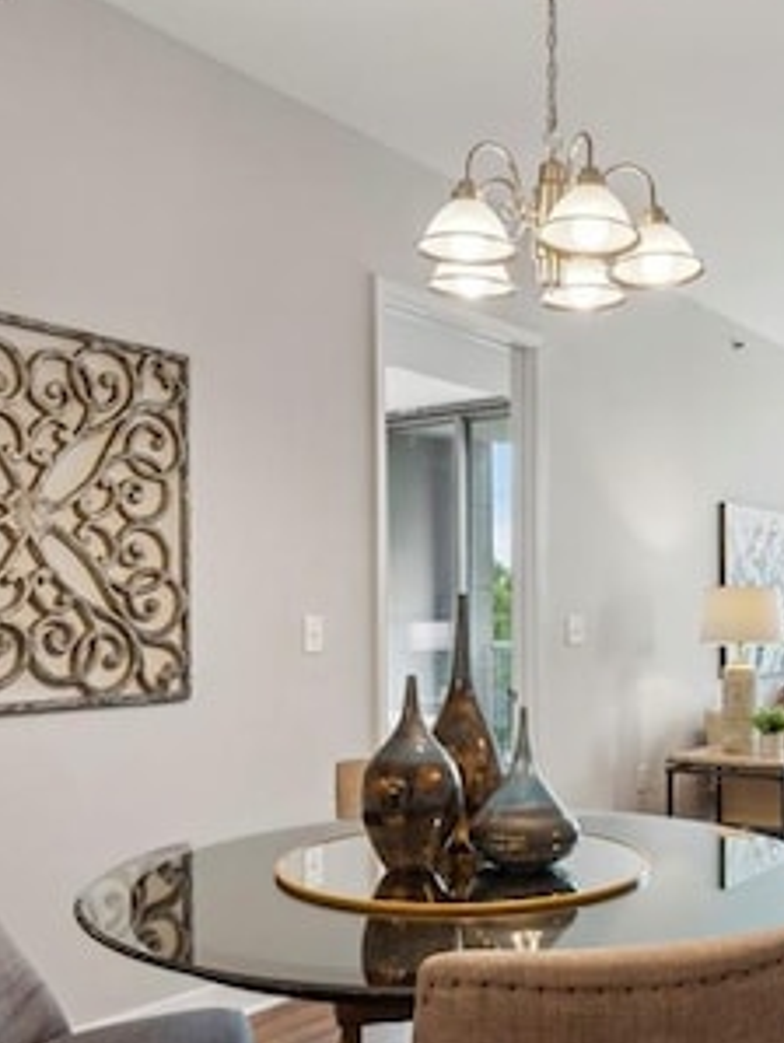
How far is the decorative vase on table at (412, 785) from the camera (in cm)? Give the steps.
Endpoints: (412, 676), (412, 897)
Actual size ≈ 35.3 cm
Size in pixels = 897 - 676 = 221 px
Focal length ≈ 1160 px
Depth = focal length · actual size / size in pixels = 1160 · 35.3 / 221 = 185.3 cm
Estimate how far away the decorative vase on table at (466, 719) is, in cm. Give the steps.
Endpoints: (454, 596), (491, 794)
Actual size ≈ 36.4 cm
Size in pixels = √((491 - 454)² + (794 - 596)²) = 201 px
Depth = focal length · actual size / size in pixels = 1160 · 36.4 / 201 = 210.1 cm
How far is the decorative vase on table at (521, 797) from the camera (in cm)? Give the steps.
Endpoints: (517, 711), (574, 848)
Actual size ≈ 24.6 cm
Size in pixels = √((574 - 517)² + (848 - 711)²) = 148 px
Depth = focal length · actual size / size in pixels = 1160 · 24.6 / 148 = 192.8 cm
